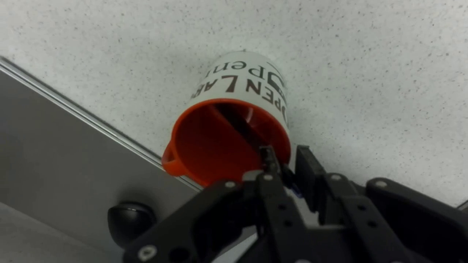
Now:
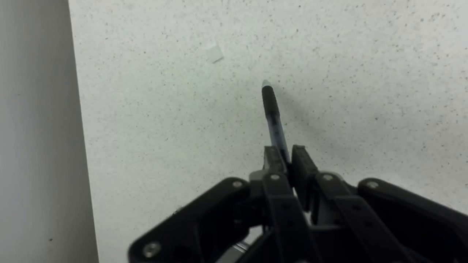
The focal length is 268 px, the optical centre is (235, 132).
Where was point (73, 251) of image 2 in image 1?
out of view
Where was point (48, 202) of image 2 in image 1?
out of view
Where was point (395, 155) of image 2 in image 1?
[268, 17]
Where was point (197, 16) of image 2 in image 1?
out of view
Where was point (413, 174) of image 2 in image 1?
[283, 45]
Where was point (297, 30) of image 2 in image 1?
out of view
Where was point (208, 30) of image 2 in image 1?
out of view
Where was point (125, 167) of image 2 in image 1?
out of view
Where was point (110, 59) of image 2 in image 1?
out of view
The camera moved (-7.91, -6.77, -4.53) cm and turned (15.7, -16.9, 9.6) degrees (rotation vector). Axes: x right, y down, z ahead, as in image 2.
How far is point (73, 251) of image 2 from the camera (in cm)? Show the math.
Match in image 1: out of view, so can't triangulate
Depth by eye ≈ 53.3 cm
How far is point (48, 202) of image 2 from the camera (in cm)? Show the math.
Match in image 1: out of view, so can't triangulate
Depth by eye ≈ 45.7 cm
